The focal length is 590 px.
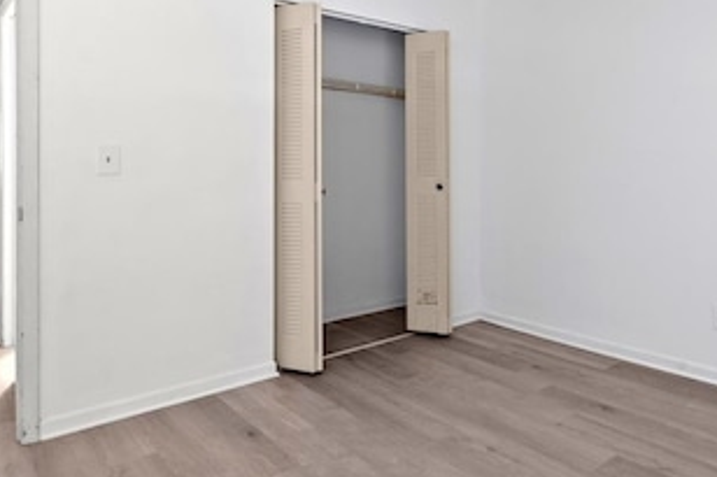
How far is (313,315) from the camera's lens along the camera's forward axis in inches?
137

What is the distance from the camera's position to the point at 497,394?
3064 millimetres

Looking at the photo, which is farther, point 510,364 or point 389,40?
point 389,40

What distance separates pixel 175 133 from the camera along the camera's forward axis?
317 centimetres

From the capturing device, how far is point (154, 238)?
317cm

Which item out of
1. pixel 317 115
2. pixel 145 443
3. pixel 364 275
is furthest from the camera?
pixel 364 275

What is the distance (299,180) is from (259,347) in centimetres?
93

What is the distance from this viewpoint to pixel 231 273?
340cm

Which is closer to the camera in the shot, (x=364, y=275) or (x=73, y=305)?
(x=73, y=305)

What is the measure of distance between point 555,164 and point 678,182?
0.91 metres

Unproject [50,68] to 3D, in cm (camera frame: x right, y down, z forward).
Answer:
(-129, -77, 285)

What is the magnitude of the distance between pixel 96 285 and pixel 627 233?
9.17 feet

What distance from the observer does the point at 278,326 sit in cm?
363

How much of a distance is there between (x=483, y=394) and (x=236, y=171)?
68.9 inches

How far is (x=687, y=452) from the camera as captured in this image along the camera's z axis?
91.3 inches

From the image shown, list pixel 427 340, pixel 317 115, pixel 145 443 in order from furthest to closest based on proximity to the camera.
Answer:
pixel 427 340
pixel 317 115
pixel 145 443

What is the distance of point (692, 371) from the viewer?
3.05 metres

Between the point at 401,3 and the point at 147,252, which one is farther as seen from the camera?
the point at 401,3

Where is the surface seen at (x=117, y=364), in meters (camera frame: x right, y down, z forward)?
(-1.05, 0.54, 3.14)

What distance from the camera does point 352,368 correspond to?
3595mm

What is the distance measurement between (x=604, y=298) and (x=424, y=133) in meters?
1.64

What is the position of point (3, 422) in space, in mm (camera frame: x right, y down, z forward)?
(-1536, 791, 3248)

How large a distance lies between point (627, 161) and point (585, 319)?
1.07 metres
